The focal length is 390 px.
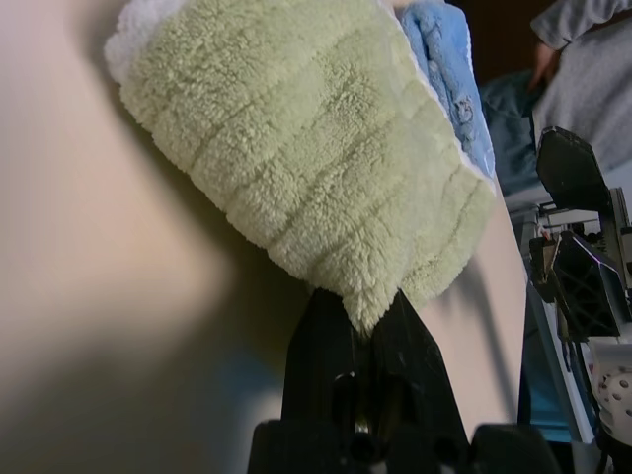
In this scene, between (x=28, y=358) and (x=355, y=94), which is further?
(x=355, y=94)

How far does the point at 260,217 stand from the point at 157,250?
0.026 m

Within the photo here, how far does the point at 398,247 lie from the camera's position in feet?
0.313

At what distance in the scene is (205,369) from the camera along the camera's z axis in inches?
3.84

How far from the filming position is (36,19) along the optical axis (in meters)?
0.079

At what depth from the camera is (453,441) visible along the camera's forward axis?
62 mm

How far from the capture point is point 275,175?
87mm

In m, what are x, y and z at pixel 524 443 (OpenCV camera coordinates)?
(0.033, 0.032, 0.061)

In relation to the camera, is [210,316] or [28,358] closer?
[28,358]

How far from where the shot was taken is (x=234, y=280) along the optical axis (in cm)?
11.2

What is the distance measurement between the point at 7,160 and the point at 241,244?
2.37 inches

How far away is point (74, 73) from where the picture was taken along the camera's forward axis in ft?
0.273

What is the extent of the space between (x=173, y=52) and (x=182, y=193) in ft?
0.110

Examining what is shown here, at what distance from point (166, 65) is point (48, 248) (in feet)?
0.142

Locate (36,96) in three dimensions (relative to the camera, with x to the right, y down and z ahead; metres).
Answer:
(-0.056, -0.028, 0.076)

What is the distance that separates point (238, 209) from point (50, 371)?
4.7cm

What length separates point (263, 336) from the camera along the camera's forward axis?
11.7cm

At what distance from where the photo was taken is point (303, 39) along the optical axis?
90 millimetres

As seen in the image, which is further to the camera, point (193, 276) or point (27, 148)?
point (193, 276)

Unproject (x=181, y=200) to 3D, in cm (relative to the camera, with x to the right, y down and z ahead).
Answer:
(-3.5, -1.0, 9.9)
